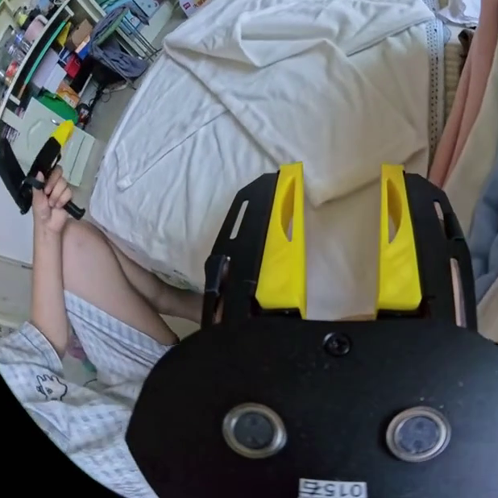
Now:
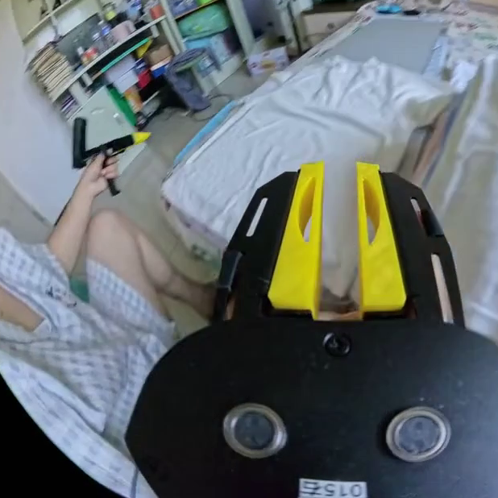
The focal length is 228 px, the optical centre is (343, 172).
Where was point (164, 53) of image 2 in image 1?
[85, 29]
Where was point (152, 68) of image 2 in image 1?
[77, 51]
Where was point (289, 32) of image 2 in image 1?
out of view
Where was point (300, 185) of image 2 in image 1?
moved
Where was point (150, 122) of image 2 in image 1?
[93, 110]
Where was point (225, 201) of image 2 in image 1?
[158, 200]
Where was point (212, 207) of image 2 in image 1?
[146, 213]
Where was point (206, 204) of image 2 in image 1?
[138, 210]
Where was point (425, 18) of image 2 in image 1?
out of view
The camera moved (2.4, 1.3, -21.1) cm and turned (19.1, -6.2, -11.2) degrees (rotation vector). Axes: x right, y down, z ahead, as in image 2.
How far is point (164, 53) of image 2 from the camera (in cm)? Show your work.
Same point in image 1: (85, 29)
Lens distortion: too large to triangulate
Depth ≈ 172.2 cm
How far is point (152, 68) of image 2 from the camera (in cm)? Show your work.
Same point in image 1: (77, 51)
Lens distortion: too large to triangulate
Depth ≈ 167.0 cm
